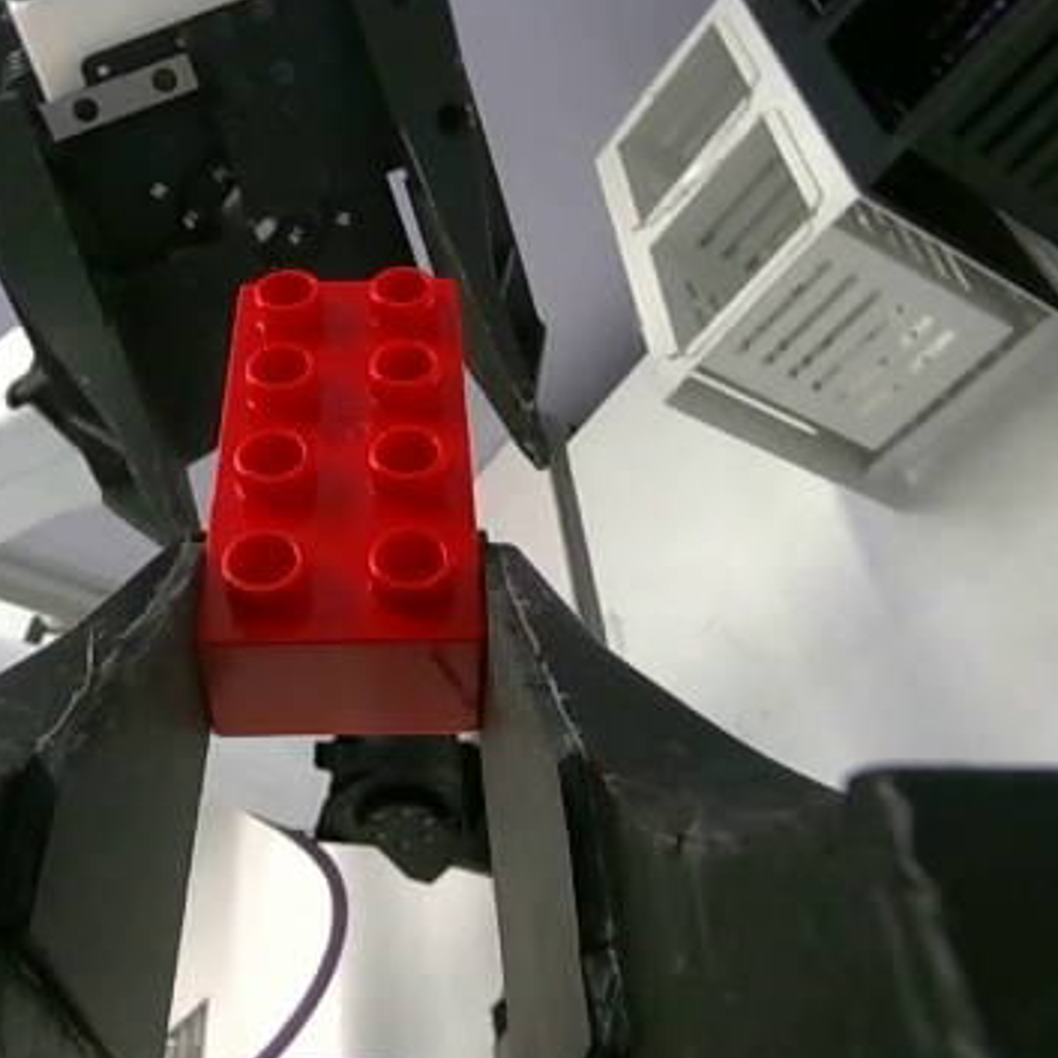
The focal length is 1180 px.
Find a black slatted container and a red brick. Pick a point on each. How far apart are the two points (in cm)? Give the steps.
Black slatted container: pixel (1026, 34), depth: about 36.5 cm
Red brick: pixel (343, 499), depth: about 13.9 cm
Offset in the image plane: about 24.2 cm
Depth offset = 36.5 - 13.9 = 22.6 cm
Distance = sqrt(offset in the image plane^2 + depth offset^2) = sqrt(24.2^2 + 22.6^2) = 33.1 cm
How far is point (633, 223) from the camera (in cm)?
53.3
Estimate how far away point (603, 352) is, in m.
0.789
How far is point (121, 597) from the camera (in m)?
0.121
